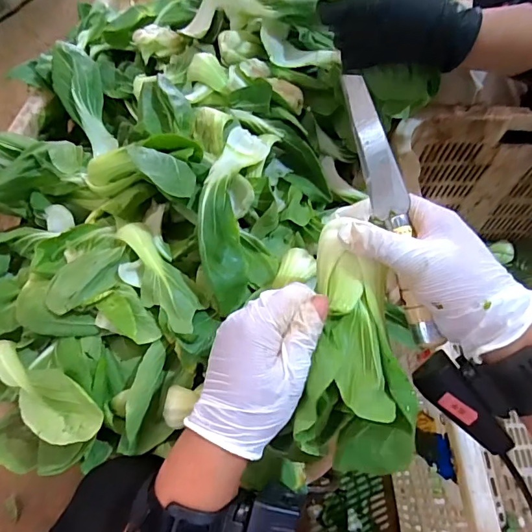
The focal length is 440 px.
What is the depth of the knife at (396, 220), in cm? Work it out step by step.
Edge pixels: (358, 74), (424, 348)
Physical size across the view ≈ 20.2 cm
Size in the image = √((424 - 358)² + (348 - 74)²) = 282 px
Depth = focal length × physical size / size in the image = 440 × 20.2 / 282 = 31.5 cm
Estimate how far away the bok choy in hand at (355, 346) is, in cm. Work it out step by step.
Edge pixels: (339, 220), (314, 453)
Physical size across the view ≈ 15.3 cm
Size in the image = √((339 - 314)² + (453 - 220)²) = 234 px
Depth = focal length × physical size / size in the image = 440 × 15.3 / 234 = 28.8 cm
